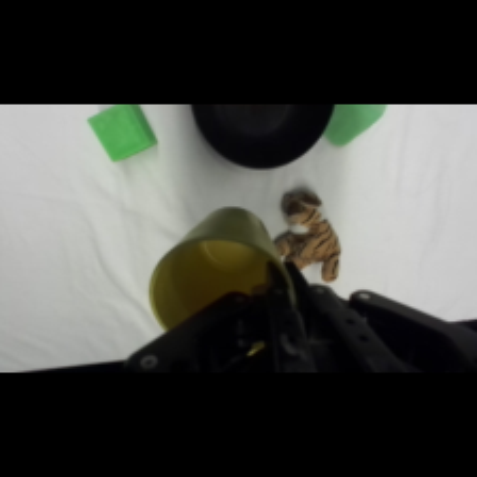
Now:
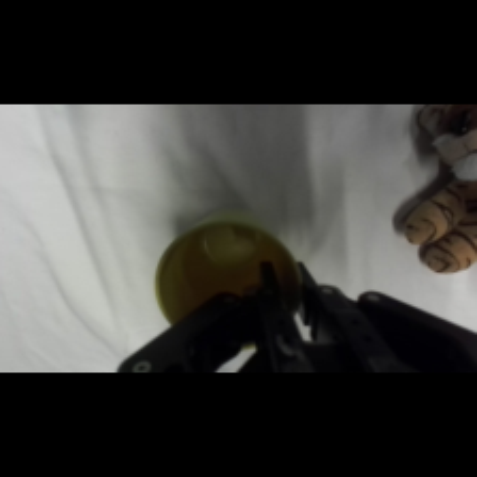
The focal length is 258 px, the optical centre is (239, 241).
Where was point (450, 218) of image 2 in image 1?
[291, 246]
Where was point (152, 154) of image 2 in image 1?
[159, 198]
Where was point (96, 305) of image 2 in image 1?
[117, 268]
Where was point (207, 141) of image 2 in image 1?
[187, 196]
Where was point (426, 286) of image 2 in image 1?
hidden
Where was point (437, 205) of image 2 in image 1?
[287, 240]
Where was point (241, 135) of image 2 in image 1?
[203, 196]
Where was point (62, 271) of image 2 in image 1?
[102, 248]
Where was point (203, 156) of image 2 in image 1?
[184, 202]
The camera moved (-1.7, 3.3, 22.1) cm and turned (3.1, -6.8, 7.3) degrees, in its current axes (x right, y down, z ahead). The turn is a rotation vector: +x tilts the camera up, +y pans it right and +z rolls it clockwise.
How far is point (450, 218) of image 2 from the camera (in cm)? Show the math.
Match in image 1: (291, 246)
Lens distortion: small
With the camera's turn undone = (291, 246) rotated by (-3.1, 6.8, -7.3) degrees = (325, 251)
Parallax in x = 325 - 450 = -125 px
Pixels from centre = 325 - 239 = 86 px
Depth = (focal length * move right - pixels from centre * move ahead) / parallax = (258 * (-1.7) - 86 * 22.1) / (-125) = (-438.6 - 1900.6) / (-125) = -2339.2 / (-125) = 18.7 cm
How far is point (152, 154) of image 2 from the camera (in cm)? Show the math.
Match in image 1: (159, 198)
Lens distortion: small
With the camera's turn undone = (159, 198) rotated by (-3.1, 6.8, -7.3) degrees = (188, 221)
Parallax in y = 221 - 154 = 67 px
Pixels from centre = 221 - 241 = -20 px
Depth = (focal length * move down - pixels from centre * move ahead) / parallax = (258 * 3.3 - (-20) * 22.1) / 67 = (851.4 - (-442)) / 67 = 1293.4 / 67 = 19.3 cm
